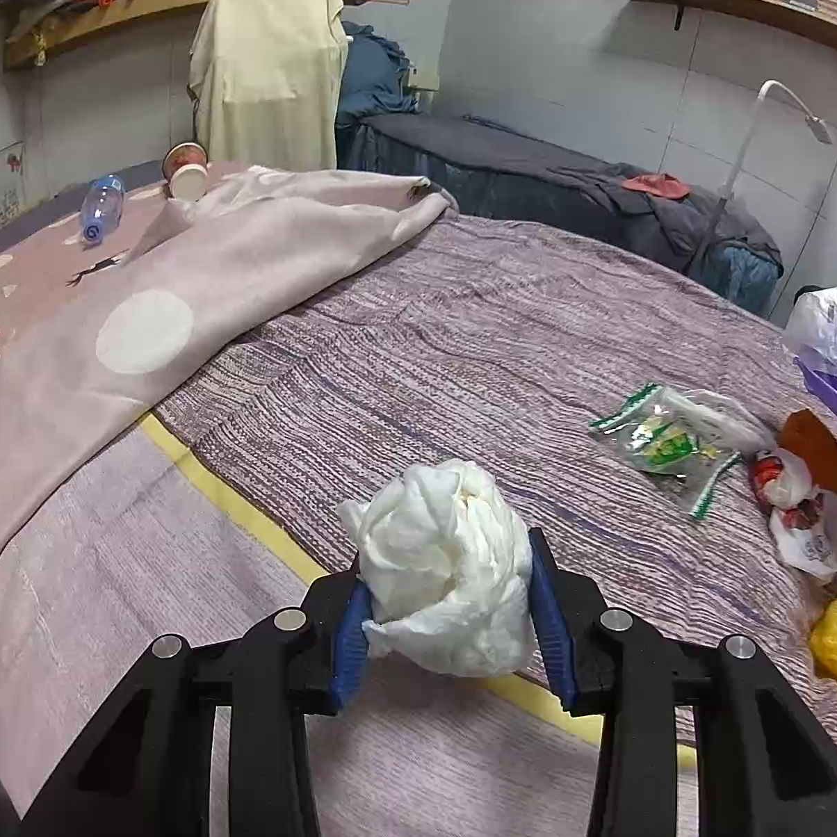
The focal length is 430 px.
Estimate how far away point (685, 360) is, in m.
0.293
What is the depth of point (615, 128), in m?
1.248
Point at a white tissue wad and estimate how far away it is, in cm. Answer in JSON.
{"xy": [445, 554], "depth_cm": 9.9}
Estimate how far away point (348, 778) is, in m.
0.096
